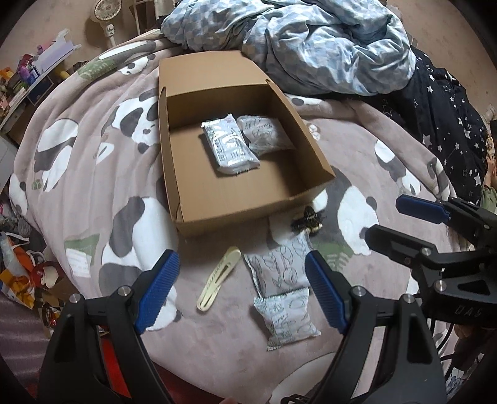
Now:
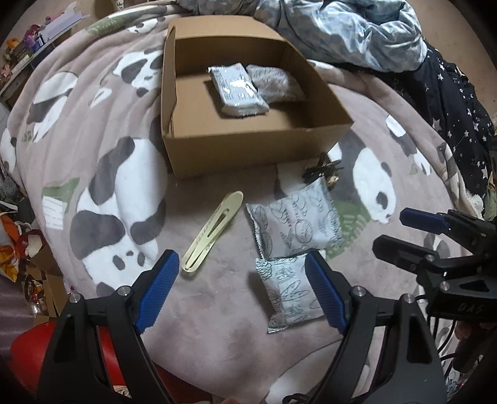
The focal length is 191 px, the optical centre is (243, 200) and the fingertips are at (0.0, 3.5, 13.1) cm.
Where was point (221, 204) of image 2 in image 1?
[224, 259]
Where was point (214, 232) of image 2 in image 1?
[220, 279]
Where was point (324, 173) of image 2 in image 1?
[308, 225]
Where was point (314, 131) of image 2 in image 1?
[297, 197]
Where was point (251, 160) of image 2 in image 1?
[246, 220]
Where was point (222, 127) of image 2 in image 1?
[219, 187]
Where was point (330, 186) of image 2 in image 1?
[315, 232]
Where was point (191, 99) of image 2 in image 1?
[189, 157]
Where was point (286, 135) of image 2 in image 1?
[273, 205]
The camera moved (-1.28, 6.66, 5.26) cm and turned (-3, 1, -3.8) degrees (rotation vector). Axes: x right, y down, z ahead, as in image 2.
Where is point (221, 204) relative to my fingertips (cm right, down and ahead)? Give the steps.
Match in image 1: (224, 259)
Lens distortion: small
Corrected for the turn = (224, 259) rotated by (3, -1, 3.8) degrees = (217, 247)
Shift in y = 247 − 204 = 43 px
Pixels from centre = 247 − 200 = 47 px
Depth = (focal length × move down − pixels from centre × move ahead) ÷ shift = (191 × 6.66 − 47 × 5.26) ÷ 43 = (1272.06 − 247.22) ÷ 43 = 1024.84 ÷ 43 = 23.8 cm
Right of the camera = (x − centre x) × depth ÷ focal length = (221 − 243) × 23.8 ÷ 191 = -2.7 cm
Down from the camera = (y − centre y) × depth ÷ focal length = (204 − 200) × 23.8 ÷ 191 = 0.5 cm
From the fingertips = (right, down, depth) − fingertips = (-2.7, 0.5, 23.8) − (0.0, 3.5, 13.1) = (-2.7, -3.0, 10.7) cm
Between the fingers? no
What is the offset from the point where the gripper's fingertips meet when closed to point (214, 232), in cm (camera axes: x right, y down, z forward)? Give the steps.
Match in image 1: (220, 279)
Lens distortion: too large to triangulate
Depth ≈ 23.3 cm
Right of the camera = (x − centre x) × depth ÷ focal length = (214 − 243) × 23.3 ÷ 191 = -3.5 cm
Down from the camera = (y − centre y) × depth ÷ focal length = (232 − 200) × 23.3 ÷ 191 = 3.9 cm
From the fingertips = (right, down, depth) − fingertips = (-3.5, 3.9, 23.3) − (0.0, 3.5, 13.1) = (-3.5, 0.4, 10.2) cm
Between the fingers? no
